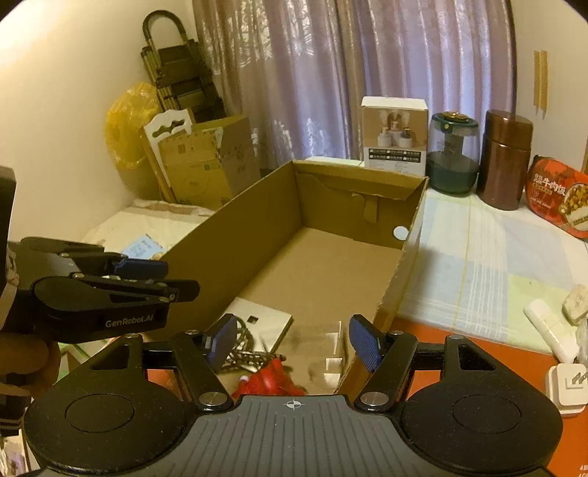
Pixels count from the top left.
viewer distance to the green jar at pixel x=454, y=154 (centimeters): 44.5
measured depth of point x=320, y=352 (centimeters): 29.4
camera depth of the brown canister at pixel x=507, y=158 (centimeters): 38.4
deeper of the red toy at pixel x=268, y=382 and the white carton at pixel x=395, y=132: white carton
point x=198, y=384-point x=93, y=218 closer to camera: point x=198, y=384
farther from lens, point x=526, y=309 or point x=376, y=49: point x=376, y=49
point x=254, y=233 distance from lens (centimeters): 37.8
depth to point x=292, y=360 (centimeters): 29.1
